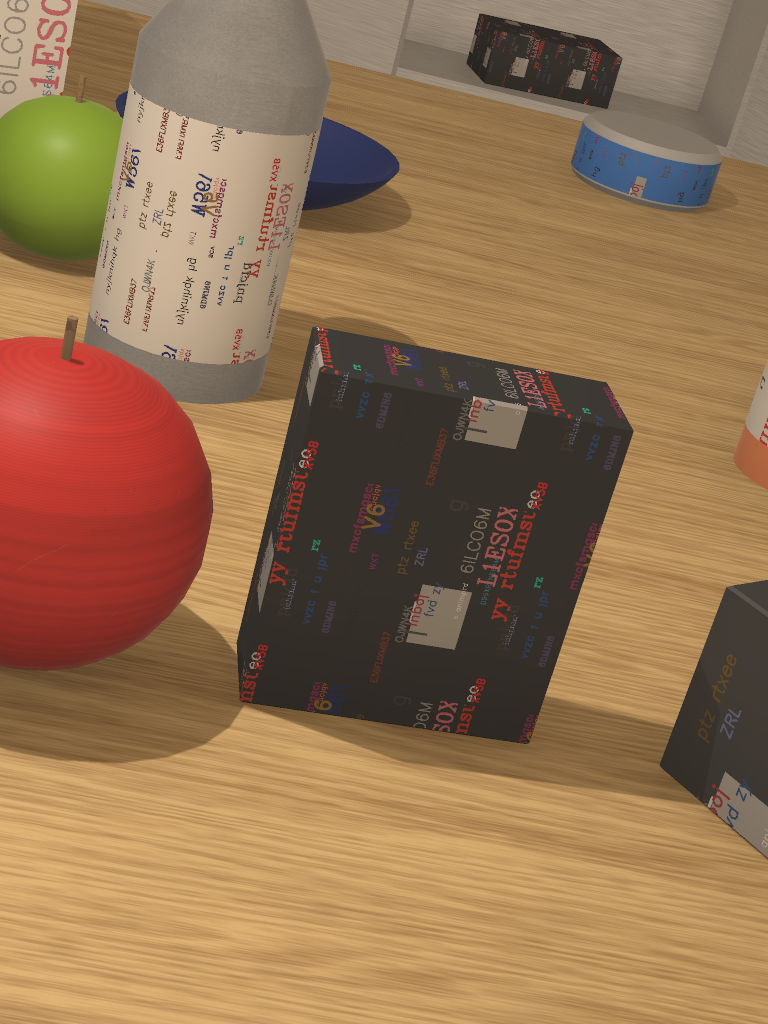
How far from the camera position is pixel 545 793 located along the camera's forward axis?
42.8cm

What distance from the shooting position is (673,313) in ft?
2.692

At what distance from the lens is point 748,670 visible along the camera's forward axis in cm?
42.5

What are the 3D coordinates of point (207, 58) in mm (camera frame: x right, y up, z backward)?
(-55, 141, -539)

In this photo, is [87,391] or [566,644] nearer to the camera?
[87,391]

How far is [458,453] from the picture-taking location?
40.5cm

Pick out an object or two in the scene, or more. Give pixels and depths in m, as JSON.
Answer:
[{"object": "can", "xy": [646, 161], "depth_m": 0.983}]

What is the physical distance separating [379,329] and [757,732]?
318 millimetres

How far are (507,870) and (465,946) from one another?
0.103 ft

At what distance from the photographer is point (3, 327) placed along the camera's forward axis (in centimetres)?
60.7

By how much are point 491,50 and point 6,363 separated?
1662 millimetres

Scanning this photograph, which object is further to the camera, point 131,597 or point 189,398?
point 189,398

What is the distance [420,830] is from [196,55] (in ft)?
0.871

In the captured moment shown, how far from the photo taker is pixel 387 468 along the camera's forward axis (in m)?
0.405

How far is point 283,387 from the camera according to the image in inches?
24.44

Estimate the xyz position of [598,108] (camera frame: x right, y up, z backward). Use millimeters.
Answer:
(249, 469, -2012)

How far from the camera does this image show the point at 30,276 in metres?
0.658

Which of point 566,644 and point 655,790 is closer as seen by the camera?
point 655,790
